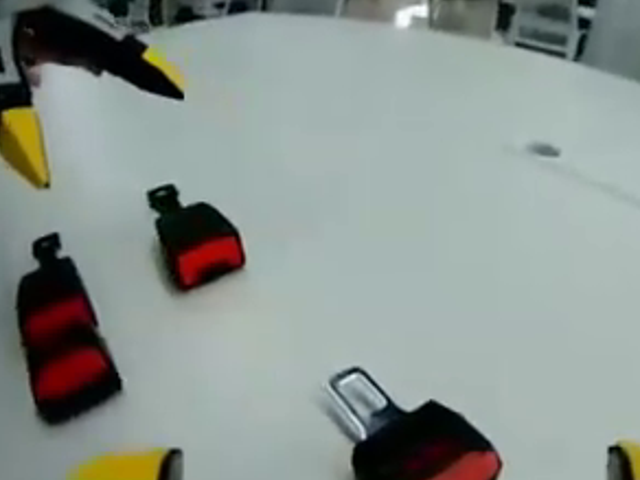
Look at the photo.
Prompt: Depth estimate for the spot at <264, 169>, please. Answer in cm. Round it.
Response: Depth: 44 cm.

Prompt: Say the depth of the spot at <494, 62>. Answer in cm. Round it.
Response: Maybe 84 cm.

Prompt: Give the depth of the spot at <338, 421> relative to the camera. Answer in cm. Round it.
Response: Somewhere near 21 cm.

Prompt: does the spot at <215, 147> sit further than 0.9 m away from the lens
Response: No.

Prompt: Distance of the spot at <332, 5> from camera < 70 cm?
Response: No.

